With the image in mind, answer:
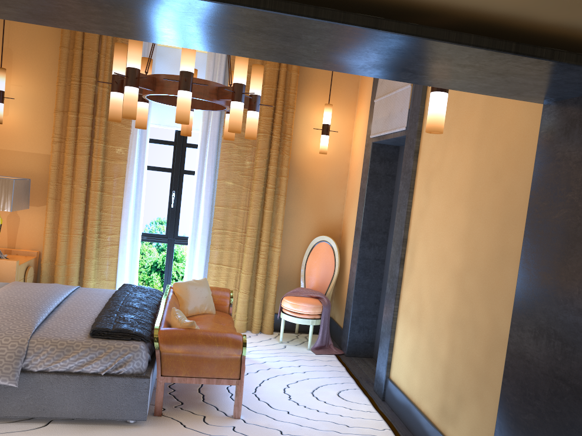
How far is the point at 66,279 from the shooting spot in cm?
531

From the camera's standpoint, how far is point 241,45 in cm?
188

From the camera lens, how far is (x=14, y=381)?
120 inches

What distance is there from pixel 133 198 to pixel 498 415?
418cm

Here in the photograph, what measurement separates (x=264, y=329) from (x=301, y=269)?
0.77 meters

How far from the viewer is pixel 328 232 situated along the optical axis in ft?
19.6

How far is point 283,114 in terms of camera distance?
5.62 m

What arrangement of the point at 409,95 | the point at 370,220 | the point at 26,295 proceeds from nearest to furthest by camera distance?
the point at 26,295
the point at 409,95
the point at 370,220

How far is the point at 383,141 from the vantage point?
4924mm

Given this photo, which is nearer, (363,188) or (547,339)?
(547,339)

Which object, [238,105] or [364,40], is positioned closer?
[364,40]

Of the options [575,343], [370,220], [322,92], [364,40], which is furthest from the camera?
[322,92]

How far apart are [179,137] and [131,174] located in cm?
74

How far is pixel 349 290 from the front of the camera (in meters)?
5.36

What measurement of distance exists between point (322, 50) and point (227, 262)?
4045 mm

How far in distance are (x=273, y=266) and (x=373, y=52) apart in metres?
4.09

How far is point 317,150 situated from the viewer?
5.87 m

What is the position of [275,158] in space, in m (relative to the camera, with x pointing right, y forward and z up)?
(-0.17, 5.57, 0.63)

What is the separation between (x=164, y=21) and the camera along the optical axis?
1695mm

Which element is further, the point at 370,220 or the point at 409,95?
the point at 370,220

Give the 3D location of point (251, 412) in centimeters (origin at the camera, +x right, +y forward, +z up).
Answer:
(-28, 368, -139)

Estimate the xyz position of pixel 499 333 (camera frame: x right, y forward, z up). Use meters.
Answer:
(1.12, 2.79, -0.62)

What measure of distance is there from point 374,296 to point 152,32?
12.9 feet
